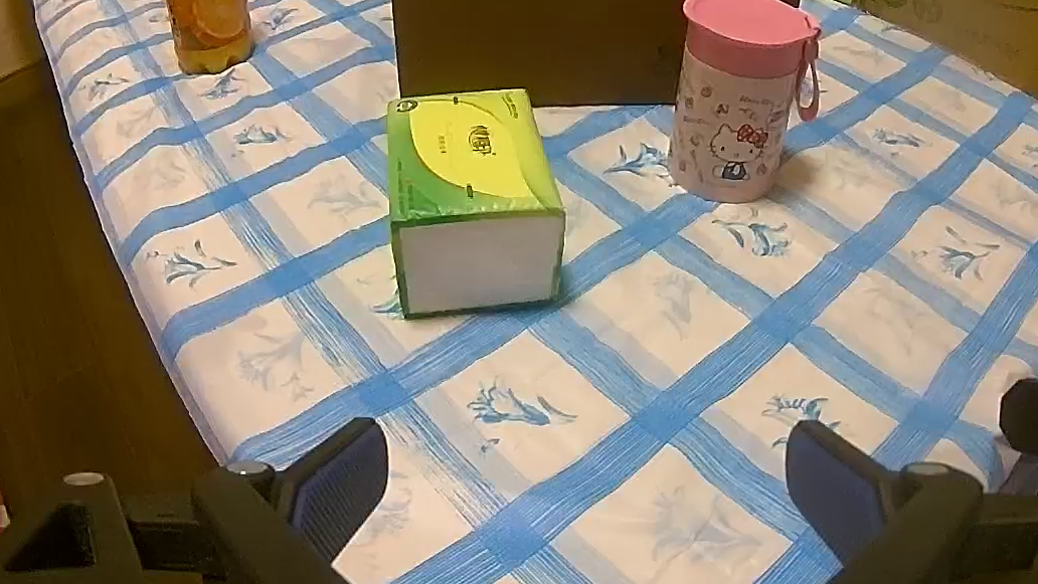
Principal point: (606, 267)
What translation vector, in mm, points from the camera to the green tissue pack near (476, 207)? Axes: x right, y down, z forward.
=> (-61, -22, 413)
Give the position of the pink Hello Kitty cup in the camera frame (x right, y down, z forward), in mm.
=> (107, -133, 476)
